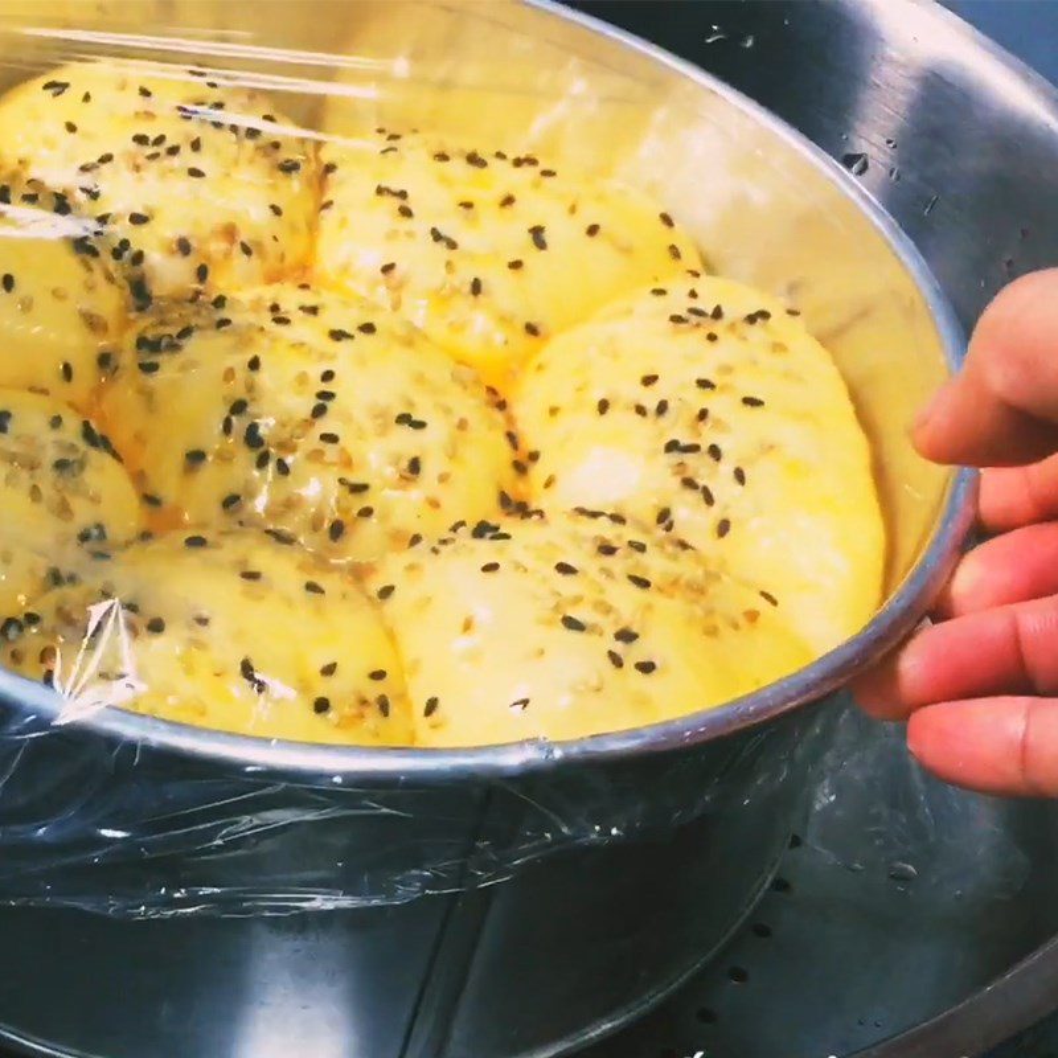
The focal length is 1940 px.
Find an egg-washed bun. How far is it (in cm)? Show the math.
Position in the image: (569, 631)
Opposite edges: (390, 627), (807, 651)
Apparent size = √((807 - 390)² + (651 - 627)²) = 418 px
Physical size ≈ 8.0 cm
Distance from the camera = focal length × physical size / apparent size = 1940 × 8.0 / 418 = 37.1 cm
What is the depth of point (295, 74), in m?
0.475
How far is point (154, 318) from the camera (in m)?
0.422
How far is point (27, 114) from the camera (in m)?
0.453
